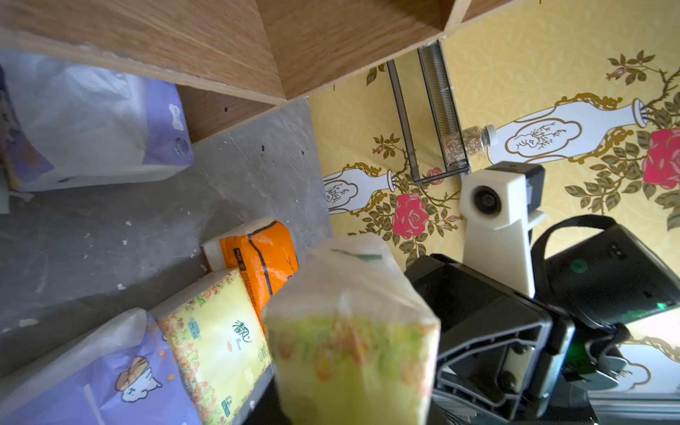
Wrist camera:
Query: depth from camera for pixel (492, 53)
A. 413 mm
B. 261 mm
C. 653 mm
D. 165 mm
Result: C. 653 mm
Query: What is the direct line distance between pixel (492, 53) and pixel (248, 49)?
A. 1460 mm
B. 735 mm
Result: B. 735 mm
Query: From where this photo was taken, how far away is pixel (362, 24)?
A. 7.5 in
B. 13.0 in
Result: A. 7.5 in
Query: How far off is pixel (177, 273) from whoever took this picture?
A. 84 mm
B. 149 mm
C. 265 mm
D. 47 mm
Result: C. 265 mm
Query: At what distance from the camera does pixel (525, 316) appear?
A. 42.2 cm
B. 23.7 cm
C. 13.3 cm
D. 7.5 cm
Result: C. 13.3 cm
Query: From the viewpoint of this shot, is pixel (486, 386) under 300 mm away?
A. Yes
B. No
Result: A. Yes
